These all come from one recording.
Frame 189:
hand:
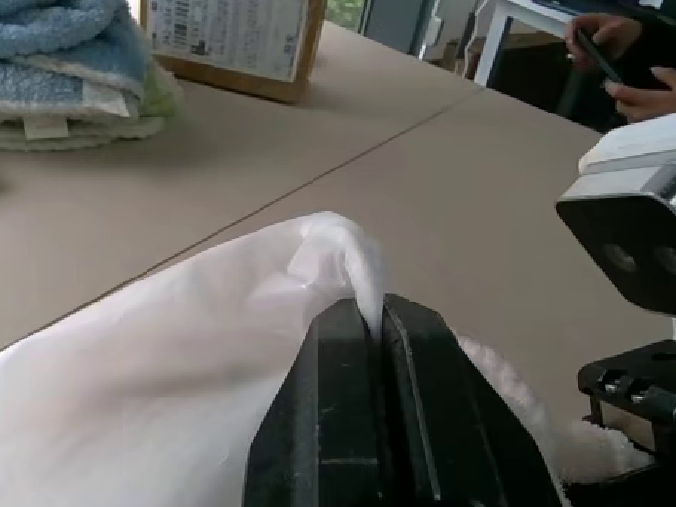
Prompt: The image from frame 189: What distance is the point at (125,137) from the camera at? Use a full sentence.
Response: The camera depth at the point at (125,137) is 387 millimeters.

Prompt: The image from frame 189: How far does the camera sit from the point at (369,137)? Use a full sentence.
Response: The distance between the lens and the point at (369,137) is 475 millimeters.

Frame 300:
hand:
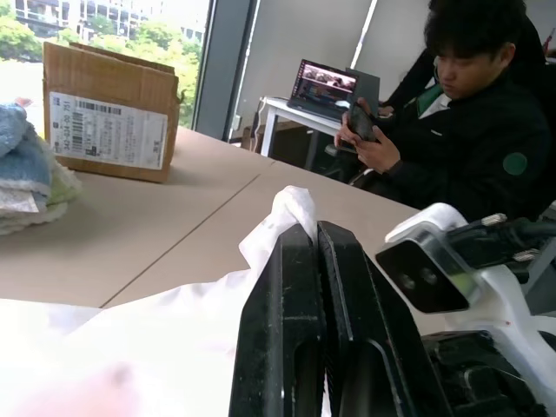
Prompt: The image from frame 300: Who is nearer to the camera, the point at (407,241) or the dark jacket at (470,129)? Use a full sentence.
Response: From the camera's viewpoint, the closer of the point at (407,241) and the dark jacket at (470,129) is the point at (407,241).

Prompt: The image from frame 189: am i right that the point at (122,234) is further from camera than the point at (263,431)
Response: Yes.

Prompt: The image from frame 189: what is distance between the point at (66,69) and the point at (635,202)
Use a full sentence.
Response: A straight line from the point at (66,69) to the point at (635,202) would be 324 millimeters long.

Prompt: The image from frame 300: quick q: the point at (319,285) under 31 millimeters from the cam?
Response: No.

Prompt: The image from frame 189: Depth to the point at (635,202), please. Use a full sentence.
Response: The point at (635,202) sits 115 millimeters from the camera.

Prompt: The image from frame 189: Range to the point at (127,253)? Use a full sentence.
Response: In camera coordinates, the point at (127,253) has a depth of 294 millimeters.

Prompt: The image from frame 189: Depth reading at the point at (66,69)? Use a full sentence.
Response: From where the picture was taken, the point at (66,69) is about 337 millimeters away.

